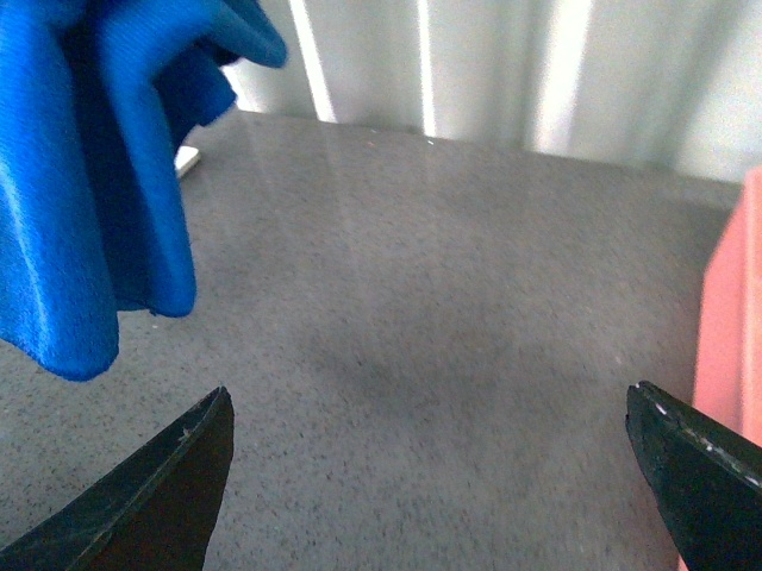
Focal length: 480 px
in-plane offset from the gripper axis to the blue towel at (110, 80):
left 8.4 cm, up 5.5 cm
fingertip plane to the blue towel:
6.7 cm
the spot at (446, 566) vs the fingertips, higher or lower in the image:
lower
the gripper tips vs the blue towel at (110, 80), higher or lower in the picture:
lower
